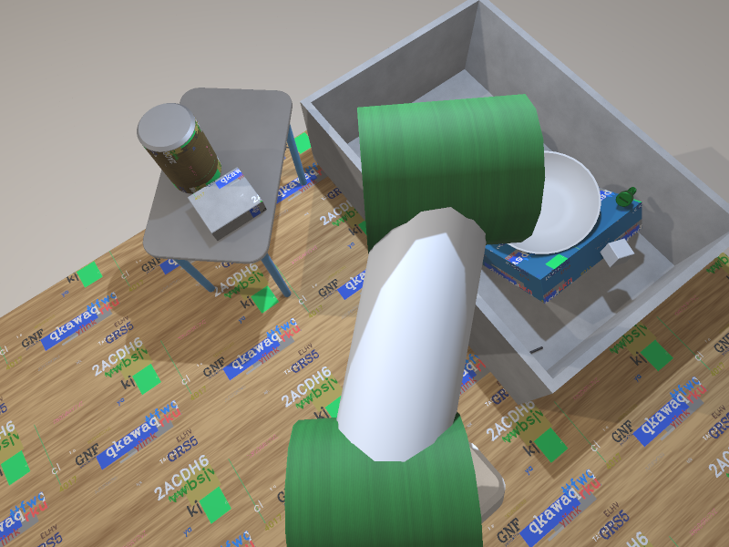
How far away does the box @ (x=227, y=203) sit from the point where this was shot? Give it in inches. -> 25.2 in
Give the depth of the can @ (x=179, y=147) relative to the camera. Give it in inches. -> 22.8 in
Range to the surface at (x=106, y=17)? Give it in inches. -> 82.4 in
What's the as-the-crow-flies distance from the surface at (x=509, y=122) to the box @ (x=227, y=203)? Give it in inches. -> 19.5 in
